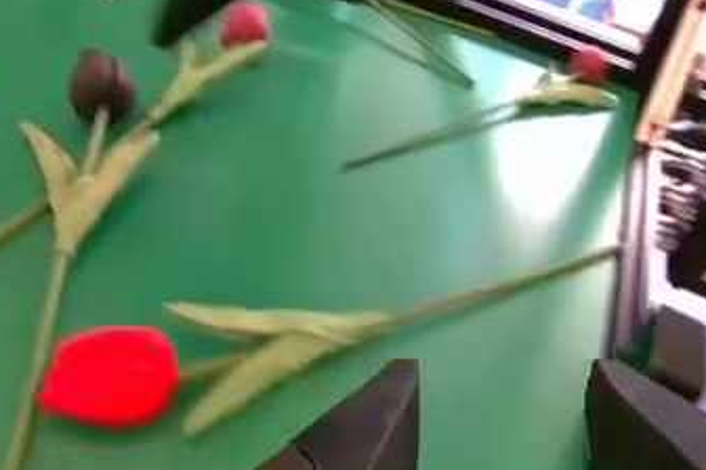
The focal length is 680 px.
**Question:** Would shifting the red-headed artificial tulip at column 112, row 378 to the left, in the camera's view, reduce its clearance from the leaf at column 234, row 322?
**Answer:** no

**Question:** If only the left half of the picture were kept, would the red-headed artificial tulip at column 112, row 378 be cropped out?
**Answer:** no

**Question:** If I push the leaf at column 234, row 322 from its left side, will it move away from the centre or toward the centre of the photo?
**Answer:** toward the centre

